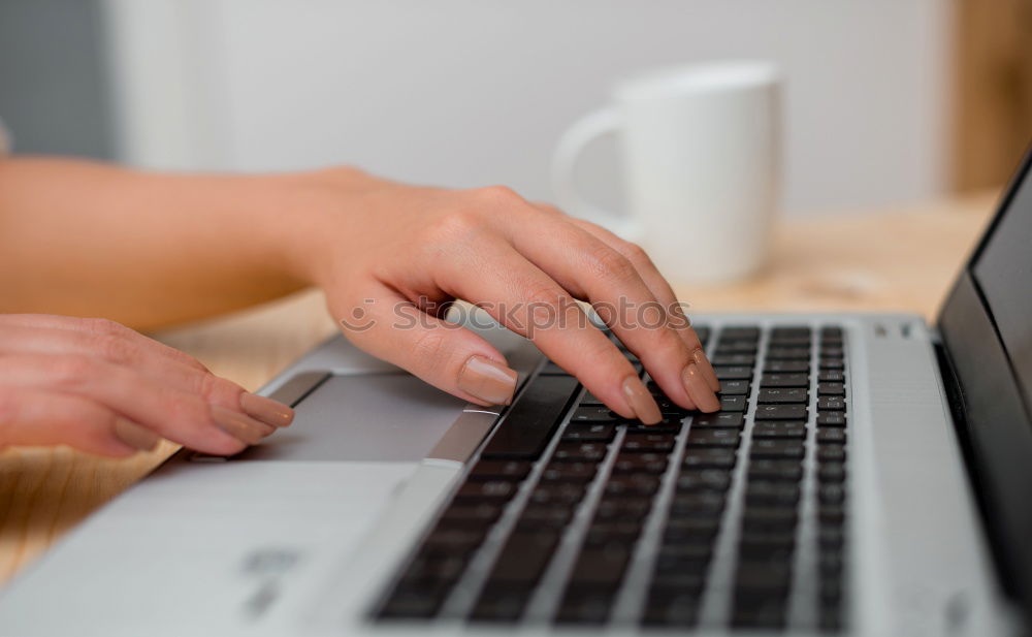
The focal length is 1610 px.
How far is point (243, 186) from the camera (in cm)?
68.8
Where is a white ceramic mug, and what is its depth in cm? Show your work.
Position in the image: (688, 166)
Endpoints: (688, 65), (688, 280)
Apparent span = 280 − 65 = 215 px
Actual span ≈ 10.2 cm
Distance = focal length × actual span / apparent span = 1610 × 10.2 / 215 = 76.4 cm
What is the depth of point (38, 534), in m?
0.491
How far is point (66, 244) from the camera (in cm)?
69.8
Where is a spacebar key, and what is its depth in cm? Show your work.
Position in the image: (531, 419)
Endpoints: (498, 458), (570, 376)
Apparent span = √((570 − 498)² + (458 − 376)²) = 109 px
Actual span ≈ 3.5 cm
Distance = focal length × actual span / apparent span = 1610 × 3.5 / 109 = 51.7 cm
